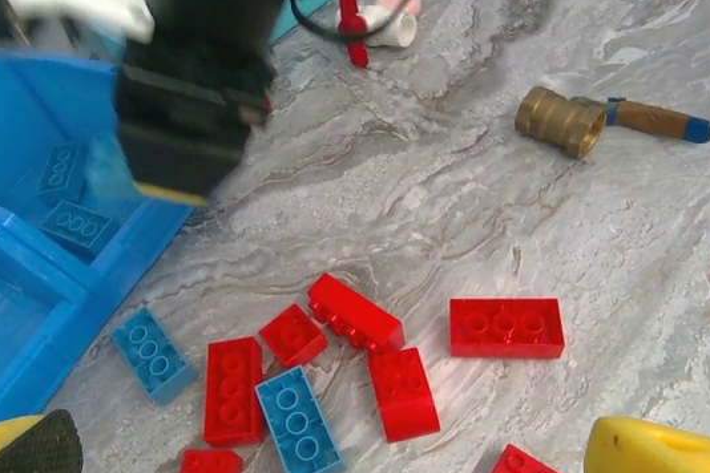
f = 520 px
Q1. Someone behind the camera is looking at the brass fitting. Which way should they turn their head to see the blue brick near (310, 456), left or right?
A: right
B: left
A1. B

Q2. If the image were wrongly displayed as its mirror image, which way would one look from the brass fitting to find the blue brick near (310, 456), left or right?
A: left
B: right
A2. B

